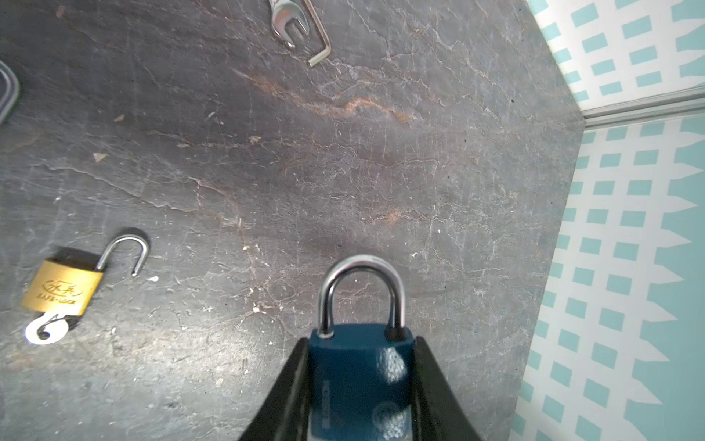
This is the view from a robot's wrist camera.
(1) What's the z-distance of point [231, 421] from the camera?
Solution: About 7.7in.
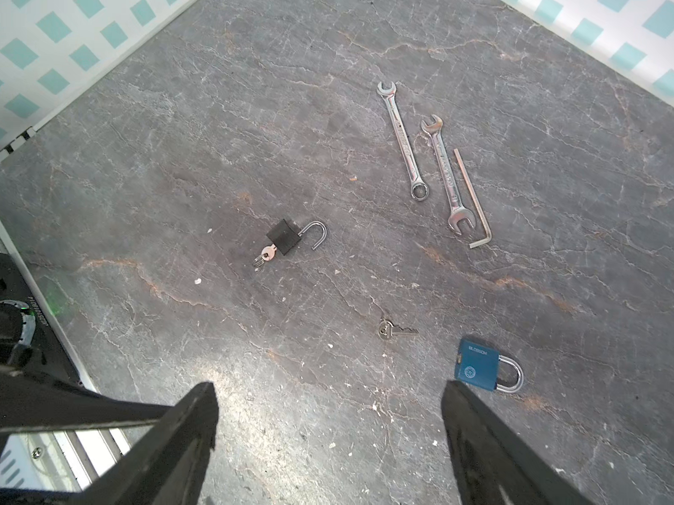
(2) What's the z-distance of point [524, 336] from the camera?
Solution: About 12.0in.
